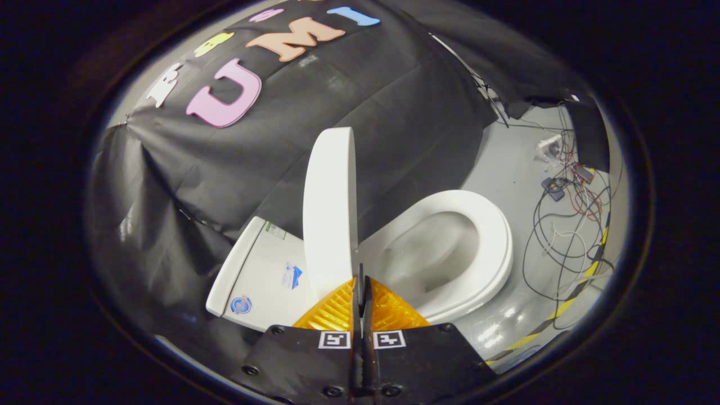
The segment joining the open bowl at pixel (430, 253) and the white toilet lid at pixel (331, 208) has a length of 15.9 in.
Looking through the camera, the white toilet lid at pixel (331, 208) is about 5.3 in away.
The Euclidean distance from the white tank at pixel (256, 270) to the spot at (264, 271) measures 0.7 in.
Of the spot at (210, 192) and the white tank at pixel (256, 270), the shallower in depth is the white tank at pixel (256, 270).
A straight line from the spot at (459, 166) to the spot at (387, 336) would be 35.1 in long.
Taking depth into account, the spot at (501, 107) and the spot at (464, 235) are 62.0 in apart.
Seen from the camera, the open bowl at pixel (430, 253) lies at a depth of 18.1 in.
